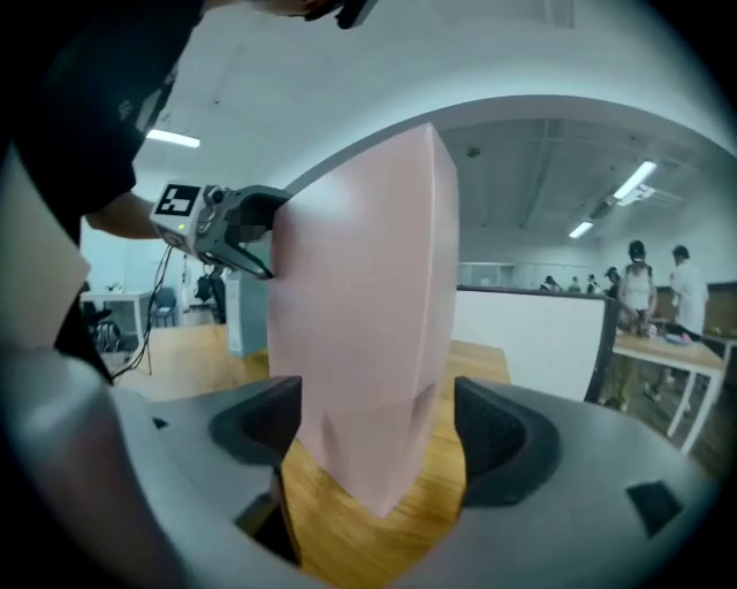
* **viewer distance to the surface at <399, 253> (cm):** 8.6
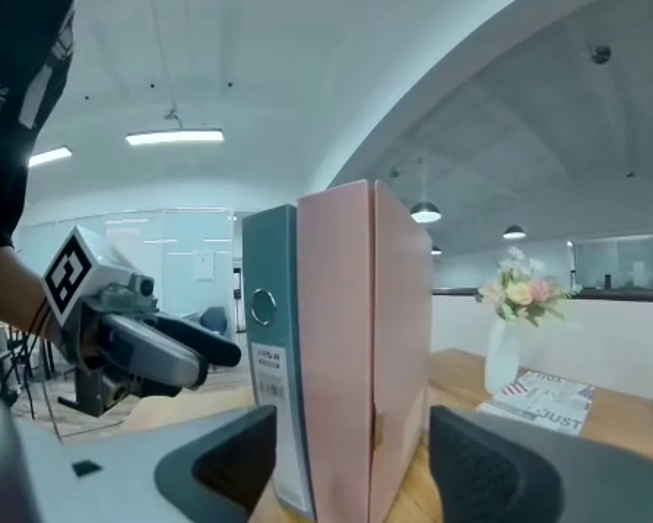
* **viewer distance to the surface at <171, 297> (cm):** 309.4
